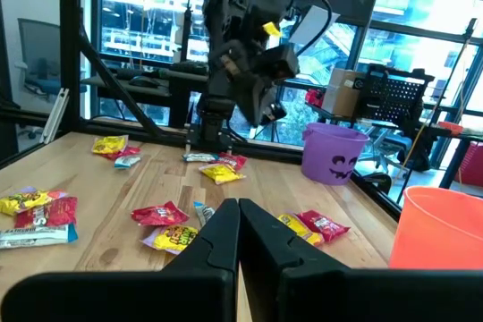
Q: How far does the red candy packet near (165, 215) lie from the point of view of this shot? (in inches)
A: roughly 15.9 in
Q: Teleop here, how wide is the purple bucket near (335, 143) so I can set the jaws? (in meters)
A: roughly 0.116 m
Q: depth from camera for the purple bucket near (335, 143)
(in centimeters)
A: roughly 62.4 cm
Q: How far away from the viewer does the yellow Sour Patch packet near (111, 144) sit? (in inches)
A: roughly 25.8 in
